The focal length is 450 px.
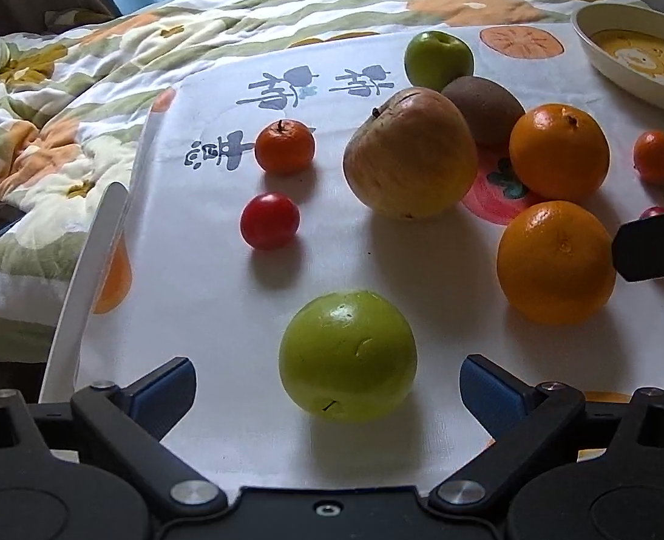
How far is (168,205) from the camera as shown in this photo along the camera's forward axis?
0.969 feet

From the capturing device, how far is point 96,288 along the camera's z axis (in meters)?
0.227

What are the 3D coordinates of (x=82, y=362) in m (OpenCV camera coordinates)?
(-0.128, 0.048, 0.204)

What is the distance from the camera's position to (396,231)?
252 mm

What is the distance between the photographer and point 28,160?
75.2 cm

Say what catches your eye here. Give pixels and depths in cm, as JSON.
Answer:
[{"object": "kiwi", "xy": [485, 112], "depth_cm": 26.5}, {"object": "big yellowish apple", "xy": [412, 155], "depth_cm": 20.4}, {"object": "tabletop", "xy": [215, 300], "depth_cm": 24.2}]

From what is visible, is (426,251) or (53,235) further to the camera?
(53,235)

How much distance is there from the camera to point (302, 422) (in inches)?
7.61

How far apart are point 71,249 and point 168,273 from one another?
40.7cm

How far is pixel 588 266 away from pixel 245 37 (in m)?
0.946

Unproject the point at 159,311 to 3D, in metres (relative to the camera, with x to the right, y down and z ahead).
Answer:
(-0.098, 0.024, 0.243)

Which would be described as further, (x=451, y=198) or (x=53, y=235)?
(x=53, y=235)

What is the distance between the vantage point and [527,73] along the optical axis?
335mm

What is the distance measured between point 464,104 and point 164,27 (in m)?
1.010

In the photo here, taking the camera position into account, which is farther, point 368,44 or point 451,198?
point 368,44

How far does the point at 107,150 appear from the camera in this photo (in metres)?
0.720

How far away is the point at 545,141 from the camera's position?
0.220 metres

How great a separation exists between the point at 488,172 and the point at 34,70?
3.898ft
